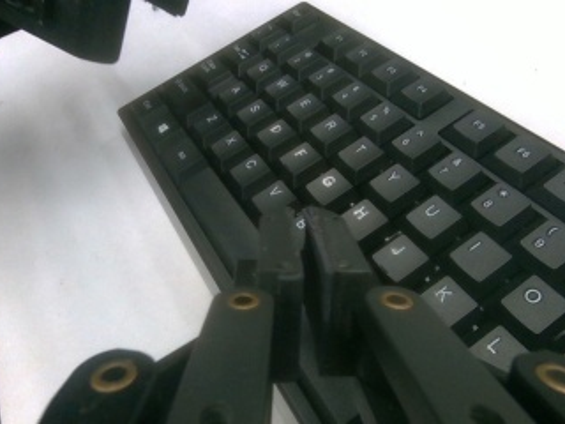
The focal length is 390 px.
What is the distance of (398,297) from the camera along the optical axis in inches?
2.74

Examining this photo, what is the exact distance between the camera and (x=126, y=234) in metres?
0.176

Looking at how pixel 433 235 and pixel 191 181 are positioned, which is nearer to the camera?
pixel 433 235

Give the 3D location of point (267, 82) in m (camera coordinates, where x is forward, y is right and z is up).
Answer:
(0.190, -0.008, 0.064)

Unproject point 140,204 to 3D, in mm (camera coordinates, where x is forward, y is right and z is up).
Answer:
(184, -69, 4)

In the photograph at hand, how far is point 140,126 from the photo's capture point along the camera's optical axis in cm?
19.5

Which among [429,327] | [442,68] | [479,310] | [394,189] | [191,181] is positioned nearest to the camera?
[429,327]

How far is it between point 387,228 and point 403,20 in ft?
0.529

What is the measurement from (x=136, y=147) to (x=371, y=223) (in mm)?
123

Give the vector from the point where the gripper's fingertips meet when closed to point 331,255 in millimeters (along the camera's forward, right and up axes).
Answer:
(-35, 6, -2)

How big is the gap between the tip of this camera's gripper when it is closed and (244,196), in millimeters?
49

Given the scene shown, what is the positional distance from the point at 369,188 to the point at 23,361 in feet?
0.499

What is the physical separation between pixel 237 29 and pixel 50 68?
0.141 meters

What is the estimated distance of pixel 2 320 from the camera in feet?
0.525

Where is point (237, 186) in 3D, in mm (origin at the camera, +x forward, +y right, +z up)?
(157, -19, 10)

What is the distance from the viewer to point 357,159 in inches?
5.92

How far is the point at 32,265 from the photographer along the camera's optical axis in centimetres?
17.4

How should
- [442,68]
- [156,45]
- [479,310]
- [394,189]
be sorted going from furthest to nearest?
[156,45]
[442,68]
[394,189]
[479,310]

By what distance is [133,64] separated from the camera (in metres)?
0.255

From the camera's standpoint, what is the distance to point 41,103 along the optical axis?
24.8cm

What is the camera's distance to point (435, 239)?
127 mm

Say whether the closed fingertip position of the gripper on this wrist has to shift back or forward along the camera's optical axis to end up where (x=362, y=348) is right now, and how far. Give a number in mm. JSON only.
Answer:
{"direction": "back", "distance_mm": 40}

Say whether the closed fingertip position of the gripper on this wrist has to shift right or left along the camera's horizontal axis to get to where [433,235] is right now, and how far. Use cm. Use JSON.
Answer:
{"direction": "right", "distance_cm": 4.6}

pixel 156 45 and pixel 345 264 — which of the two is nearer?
pixel 345 264

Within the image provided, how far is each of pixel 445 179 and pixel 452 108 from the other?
4.0cm

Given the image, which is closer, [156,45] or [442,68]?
[442,68]
